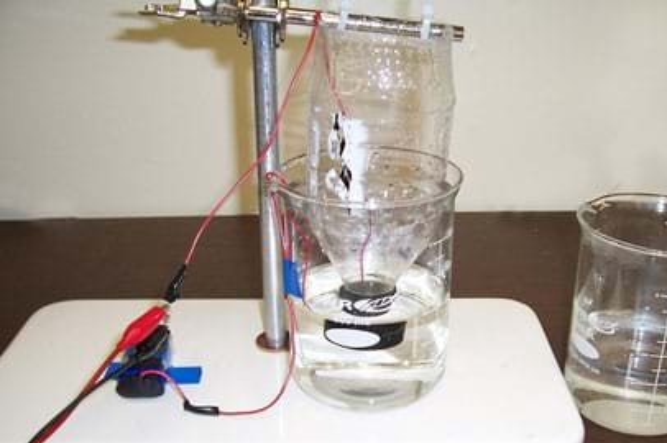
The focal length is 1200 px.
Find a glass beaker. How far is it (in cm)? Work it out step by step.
Location: (368, 276)
Opposite edges: (362, 407), (378, 148)
Span in the image = sqrt((378 - 362)^2 + (407 - 148)^2) = 259 px
True span: about 14.9 cm
Distance from the camera = focal length * true span / span in the image = 1200 * 14.9 / 259 = 69.0 cm
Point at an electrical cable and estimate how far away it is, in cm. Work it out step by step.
Location: (266, 143)
Opposite edges: (188, 264), (319, 12)
Span in the image = sqrt((319 - 188)^2 + (264 - 12)^2) = 284 px
True span: about 15.9 cm
Distance from the camera = focal length * true span / span in the image = 1200 * 15.9 / 284 = 67.2 cm
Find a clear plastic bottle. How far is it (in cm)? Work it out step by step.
Location: (375, 104)
Opposite edges: (309, 179), (446, 36)
Span in the image = sqrt((446 - 309)^2 + (179 - 36)^2) = 198 px
True span: about 11.4 cm
Distance from the camera = focal length * true span / span in the image = 1200 * 11.4 / 198 = 69.1 cm
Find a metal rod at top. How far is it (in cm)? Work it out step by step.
Location: (354, 22)
Opposite edges: (245, 10), (464, 33)
Span in the image = sqrt((464 - 245)^2 + (33 - 10)^2) = 220 px
True span: about 11.6 cm
Distance from the camera = focal length * true span / span in the image = 1200 * 11.6 / 220 = 63.3 cm
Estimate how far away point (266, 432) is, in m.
0.651
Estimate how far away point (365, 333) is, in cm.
66.1
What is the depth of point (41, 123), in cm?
91.5
